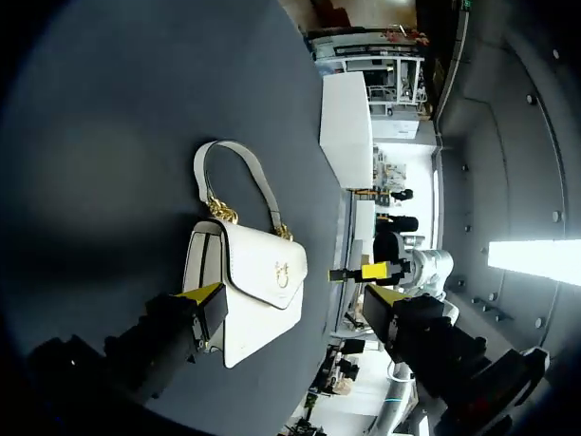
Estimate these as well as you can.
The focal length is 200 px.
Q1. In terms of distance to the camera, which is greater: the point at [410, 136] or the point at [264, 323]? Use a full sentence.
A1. In terms of distance to the camera, between the point at [410, 136] and the point at [264, 323] the larger belongs to the point at [410, 136].

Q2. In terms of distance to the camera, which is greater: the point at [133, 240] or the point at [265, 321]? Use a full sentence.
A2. In terms of distance to the camera, between the point at [133, 240] and the point at [265, 321] the larger belongs to the point at [265, 321].

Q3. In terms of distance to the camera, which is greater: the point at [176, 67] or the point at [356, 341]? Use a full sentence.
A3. In terms of distance to the camera, between the point at [176, 67] and the point at [356, 341] the larger belongs to the point at [356, 341].

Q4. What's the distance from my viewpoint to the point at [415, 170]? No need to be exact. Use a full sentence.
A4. Relative to the camera, the point at [415, 170] sits at a depth of 186 inches.

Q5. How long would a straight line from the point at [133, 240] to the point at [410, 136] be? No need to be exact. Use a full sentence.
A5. The segment joining the point at [133, 240] and the point at [410, 136] has a length of 201 inches.

